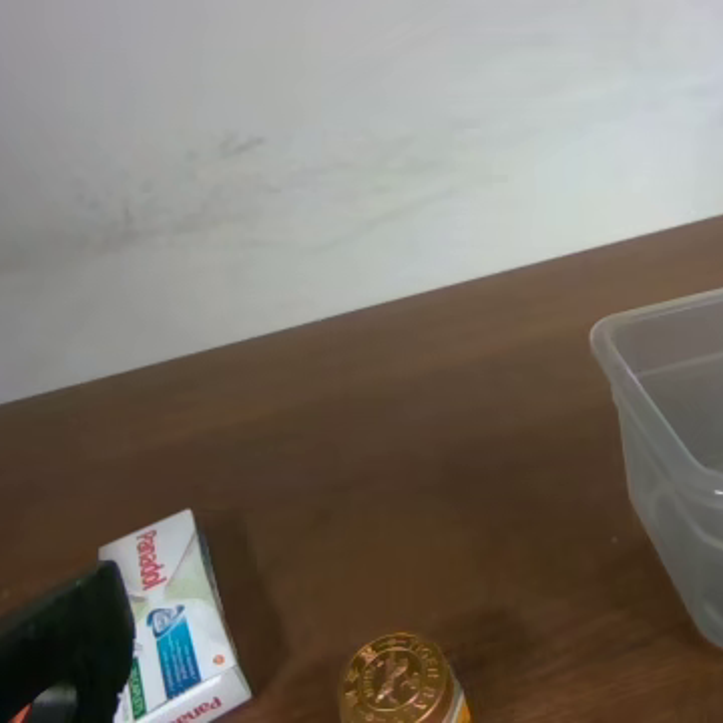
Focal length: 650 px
1. Tell me how to nudge the arm so it's aiming right at the white Panadol box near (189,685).
A) right 10.7 cm, then down 16.3 cm B) left 10.7 cm, then up 16.3 cm C) right 10.7 cm, then up 16.3 cm D) left 10.7 cm, then down 16.3 cm
D
2. Right or left: which way to slide the gripper toward the gold-capped jar?
A) left B) right
A
3. Along the line the hand is pointing, how far ahead of the fingertips does the white Panadol box lie?
A) 6.7 cm B) 10.9 cm
B
4. What is the up/down distance the TCP must travel in the tool frame to align with the gold-capped jar?
A) down 12.2 cm B) up 12.2 cm
A
